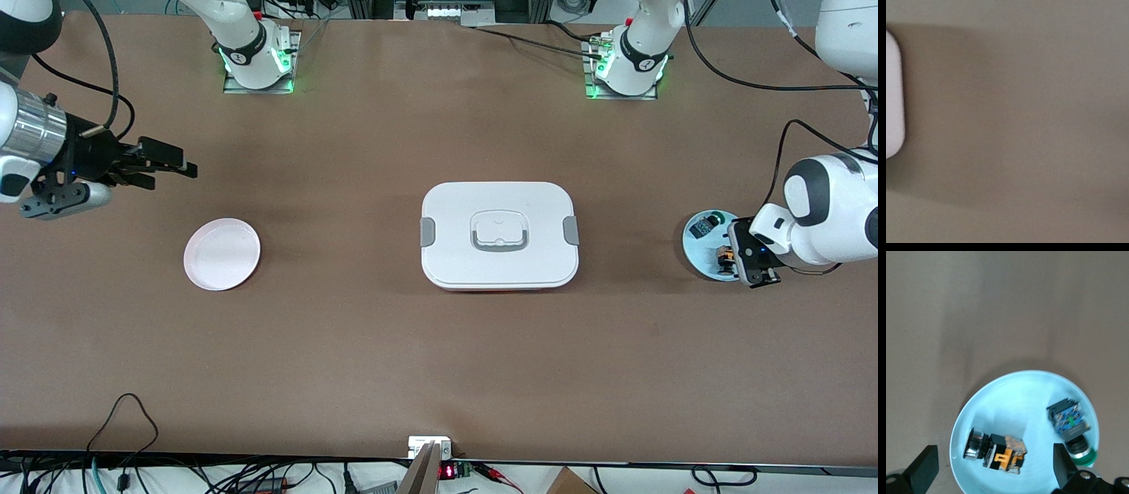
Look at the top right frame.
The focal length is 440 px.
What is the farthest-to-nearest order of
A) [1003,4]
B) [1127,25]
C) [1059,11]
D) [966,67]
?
[966,67]
[1003,4]
[1059,11]
[1127,25]

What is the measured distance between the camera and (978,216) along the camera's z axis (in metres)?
0.648

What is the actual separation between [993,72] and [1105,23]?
0.545 feet

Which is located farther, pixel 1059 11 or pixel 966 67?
pixel 966 67

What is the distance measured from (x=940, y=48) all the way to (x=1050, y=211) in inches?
10.63

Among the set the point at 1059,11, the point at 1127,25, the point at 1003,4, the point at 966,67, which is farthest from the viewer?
the point at 966,67

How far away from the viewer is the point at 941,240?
690 millimetres

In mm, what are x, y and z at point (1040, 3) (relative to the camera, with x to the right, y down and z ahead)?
(42, -144, 551)

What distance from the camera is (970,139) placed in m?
0.632

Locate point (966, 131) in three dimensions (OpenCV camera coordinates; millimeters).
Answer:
(-56, 14, 634)

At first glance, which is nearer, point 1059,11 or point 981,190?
point 1059,11

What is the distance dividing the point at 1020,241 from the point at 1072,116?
0.661 feet

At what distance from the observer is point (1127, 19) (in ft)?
1.641

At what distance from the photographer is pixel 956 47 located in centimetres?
62.1

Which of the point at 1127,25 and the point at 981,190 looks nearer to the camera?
the point at 1127,25

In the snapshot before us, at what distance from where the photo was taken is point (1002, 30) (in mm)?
583

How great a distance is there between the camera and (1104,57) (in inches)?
20.45

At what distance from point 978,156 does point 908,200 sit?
0.160 m

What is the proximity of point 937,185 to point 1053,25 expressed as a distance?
299mm

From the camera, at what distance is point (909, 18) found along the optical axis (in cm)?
65.2

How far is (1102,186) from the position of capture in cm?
54.3

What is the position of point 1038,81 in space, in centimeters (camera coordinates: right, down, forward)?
(4.1, -5.1, 56.8)

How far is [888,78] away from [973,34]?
5.25 inches
